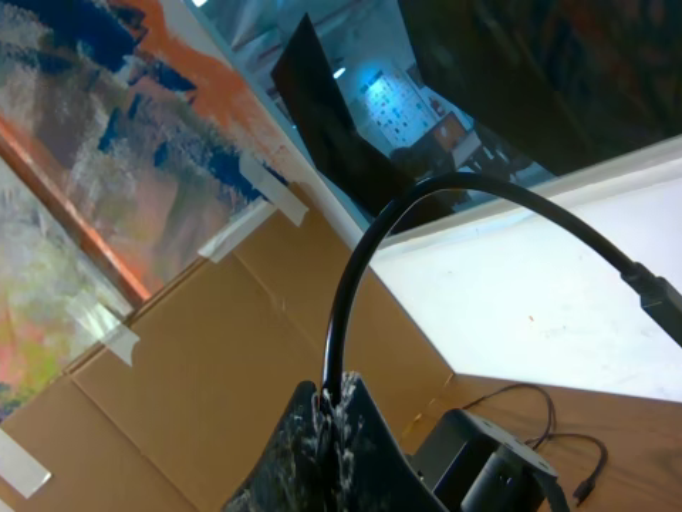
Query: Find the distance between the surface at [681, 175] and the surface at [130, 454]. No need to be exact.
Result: 92 cm
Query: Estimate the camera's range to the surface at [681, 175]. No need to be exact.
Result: 50 cm
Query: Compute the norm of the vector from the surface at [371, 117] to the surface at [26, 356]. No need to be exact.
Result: 80 cm
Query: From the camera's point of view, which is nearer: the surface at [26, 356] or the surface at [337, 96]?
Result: the surface at [26, 356]
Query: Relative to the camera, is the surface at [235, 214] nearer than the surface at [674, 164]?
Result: no
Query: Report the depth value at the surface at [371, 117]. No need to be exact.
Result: 98 cm
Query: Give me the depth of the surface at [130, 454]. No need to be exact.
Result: 82 cm
